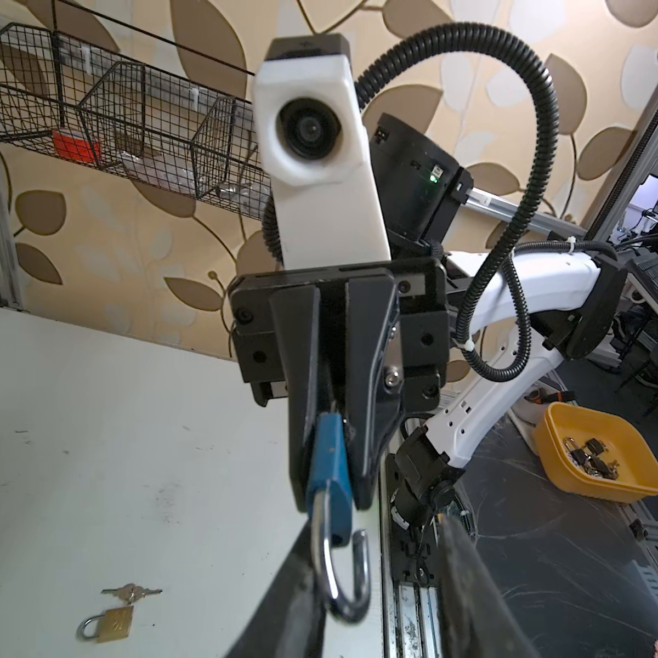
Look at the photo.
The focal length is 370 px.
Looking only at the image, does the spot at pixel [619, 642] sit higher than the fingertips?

no

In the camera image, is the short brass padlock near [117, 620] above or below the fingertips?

below

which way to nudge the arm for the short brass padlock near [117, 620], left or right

left

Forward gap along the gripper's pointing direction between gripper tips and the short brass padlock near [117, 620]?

15.0 cm

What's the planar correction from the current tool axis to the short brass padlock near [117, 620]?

left: 26.8 cm, down: 32.4 cm

